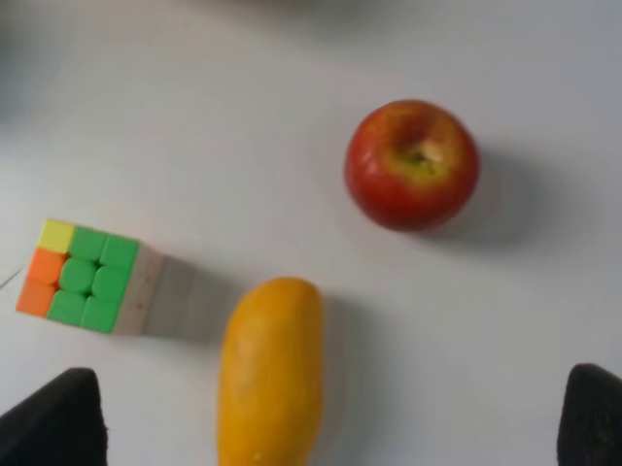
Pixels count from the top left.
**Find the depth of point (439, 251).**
About 429 mm

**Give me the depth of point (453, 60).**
About 470 mm

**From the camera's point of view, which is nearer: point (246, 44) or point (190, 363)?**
Point (190, 363)

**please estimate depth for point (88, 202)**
About 419 mm

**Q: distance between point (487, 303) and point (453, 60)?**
About 193 mm

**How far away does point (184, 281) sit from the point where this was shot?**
About 413 mm

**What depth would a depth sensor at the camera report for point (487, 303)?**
About 421 mm

